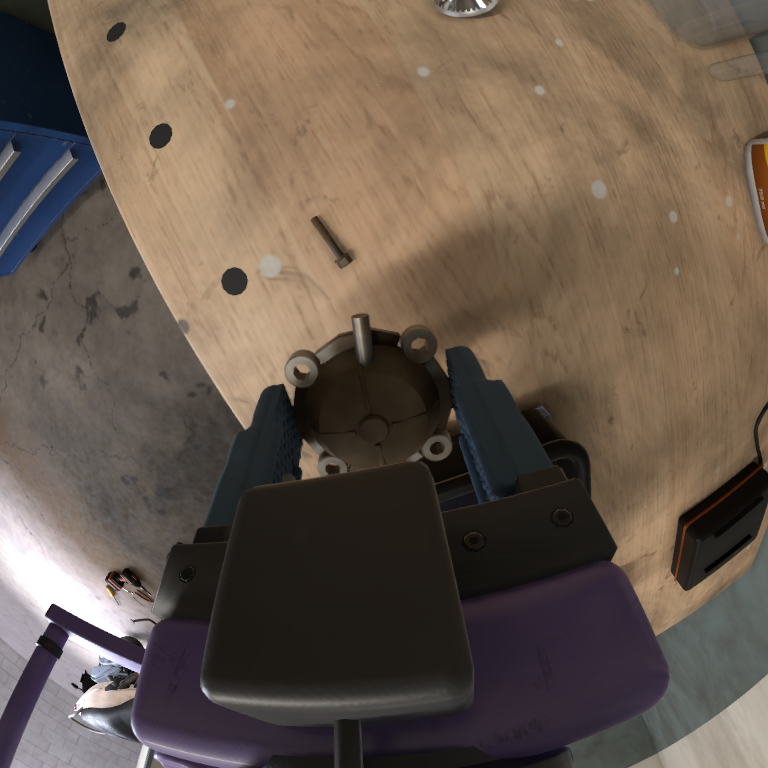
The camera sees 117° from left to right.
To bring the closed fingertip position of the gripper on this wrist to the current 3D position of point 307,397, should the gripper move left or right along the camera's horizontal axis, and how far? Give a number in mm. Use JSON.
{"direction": "left", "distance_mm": 25}

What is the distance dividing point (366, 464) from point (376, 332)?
53mm

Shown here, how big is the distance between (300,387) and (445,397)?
0.060m

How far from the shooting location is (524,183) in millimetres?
206

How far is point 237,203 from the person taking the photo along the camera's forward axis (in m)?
0.205

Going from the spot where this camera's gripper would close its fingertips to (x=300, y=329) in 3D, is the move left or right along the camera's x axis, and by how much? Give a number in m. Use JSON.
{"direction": "left", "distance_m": 0.048}

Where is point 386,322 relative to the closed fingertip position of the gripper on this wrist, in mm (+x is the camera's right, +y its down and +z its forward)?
(8, -44, 81)

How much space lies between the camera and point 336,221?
0.213 meters

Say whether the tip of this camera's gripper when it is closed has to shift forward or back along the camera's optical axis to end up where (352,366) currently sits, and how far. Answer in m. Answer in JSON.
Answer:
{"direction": "back", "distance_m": 0.019}

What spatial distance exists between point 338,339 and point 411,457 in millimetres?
62

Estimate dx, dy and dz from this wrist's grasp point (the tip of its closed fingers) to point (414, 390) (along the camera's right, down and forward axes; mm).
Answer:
(17, -2, -19)

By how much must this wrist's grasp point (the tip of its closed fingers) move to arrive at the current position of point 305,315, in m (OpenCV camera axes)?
(-0.045, -0.048, 0.077)

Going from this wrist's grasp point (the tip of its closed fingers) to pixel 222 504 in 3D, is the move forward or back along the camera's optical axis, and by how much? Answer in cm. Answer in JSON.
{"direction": "back", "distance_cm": 6.1}

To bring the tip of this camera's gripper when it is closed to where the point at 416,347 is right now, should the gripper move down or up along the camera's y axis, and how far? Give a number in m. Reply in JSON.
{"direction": "up", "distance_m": 0.028}

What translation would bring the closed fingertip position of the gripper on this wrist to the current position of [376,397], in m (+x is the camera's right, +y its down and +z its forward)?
(0.003, 0.001, -0.022)

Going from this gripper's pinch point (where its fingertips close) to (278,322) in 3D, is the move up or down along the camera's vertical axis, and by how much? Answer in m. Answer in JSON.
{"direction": "up", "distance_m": 0.044}

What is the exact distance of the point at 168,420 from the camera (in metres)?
1.230

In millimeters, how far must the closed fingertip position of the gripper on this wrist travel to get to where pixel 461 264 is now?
119

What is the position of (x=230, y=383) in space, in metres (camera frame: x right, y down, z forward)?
(-0.109, 0.000, 0.251)

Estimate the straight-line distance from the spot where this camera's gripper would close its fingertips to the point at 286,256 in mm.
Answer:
118
